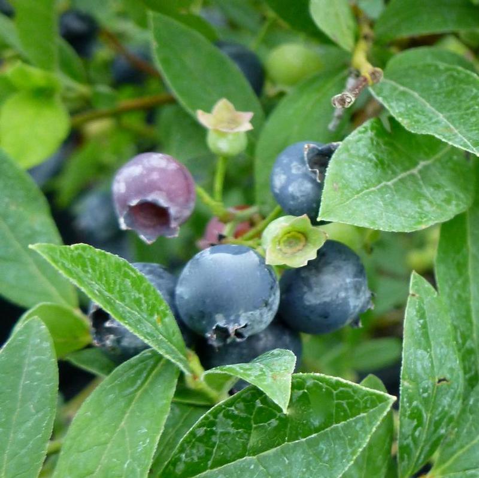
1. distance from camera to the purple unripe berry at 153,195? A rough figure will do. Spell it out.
six inches
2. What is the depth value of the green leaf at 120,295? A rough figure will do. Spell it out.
five inches
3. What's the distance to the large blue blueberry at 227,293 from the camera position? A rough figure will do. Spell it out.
five inches
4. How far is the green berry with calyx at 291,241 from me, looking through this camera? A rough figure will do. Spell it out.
five inches
